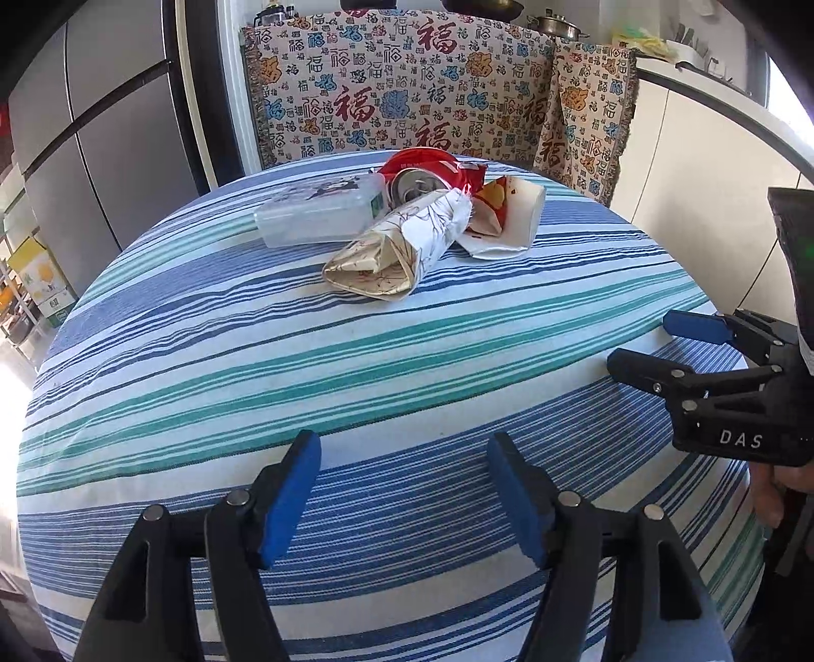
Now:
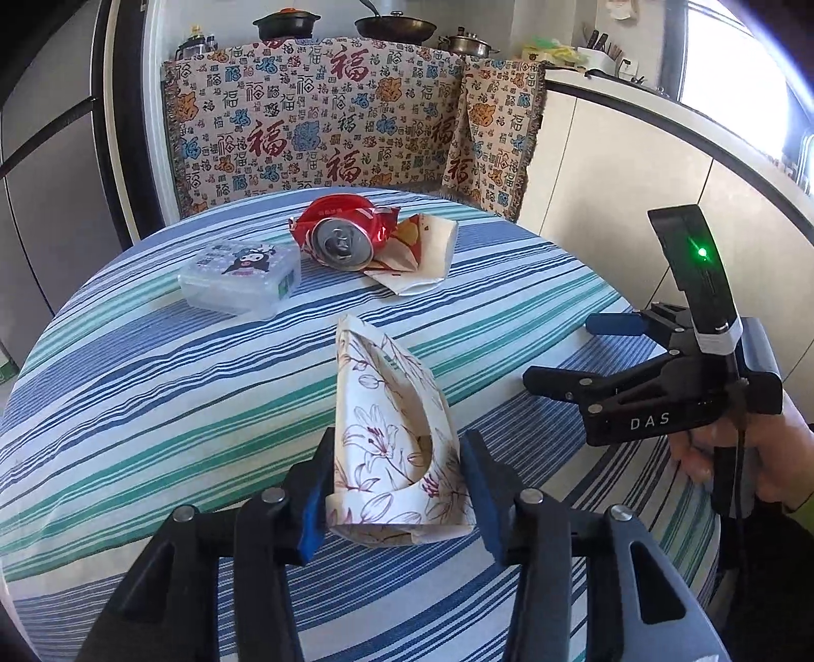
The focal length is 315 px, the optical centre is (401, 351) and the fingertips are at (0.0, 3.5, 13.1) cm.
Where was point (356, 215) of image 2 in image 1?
[440, 167]
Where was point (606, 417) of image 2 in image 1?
[697, 420]
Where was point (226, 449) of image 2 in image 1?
[261, 392]
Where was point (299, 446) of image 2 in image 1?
[341, 399]
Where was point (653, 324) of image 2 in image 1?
[743, 334]
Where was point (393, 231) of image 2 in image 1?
[478, 191]
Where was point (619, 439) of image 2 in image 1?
[705, 449]
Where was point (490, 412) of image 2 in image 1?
[568, 395]
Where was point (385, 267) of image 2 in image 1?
[466, 228]
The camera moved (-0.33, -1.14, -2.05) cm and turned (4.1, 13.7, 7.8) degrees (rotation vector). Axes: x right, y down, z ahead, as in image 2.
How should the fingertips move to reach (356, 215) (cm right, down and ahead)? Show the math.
Same point in image 1: (440, 167)
Lens distortion: too large to triangulate
Depth ≈ 22.6 cm
Right of the camera ≈ -3.5 cm
Down from the camera ≈ -10.5 cm
Offset = (right, down, depth) - fingertips = (-3.5, -10.5, 22.6) - (0.0, 3.5, 13.1) = (-3.5, -14.0, 9.5) cm
Would the fingertips close on that exact spot? no
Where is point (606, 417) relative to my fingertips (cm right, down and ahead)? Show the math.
Same point in image 1: (697, 420)
Lens distortion: too large to triangulate
Depth ≈ 11.6 cm
Right of the camera ≈ 9.1 cm
Down from the camera ≈ 2.9 cm
Offset = (right, down, depth) - fingertips = (9.1, 2.9, 11.6) - (0.0, 3.5, 13.1) = (9.1, -0.6, -1.5) cm
Would the fingertips close on that exact spot? no
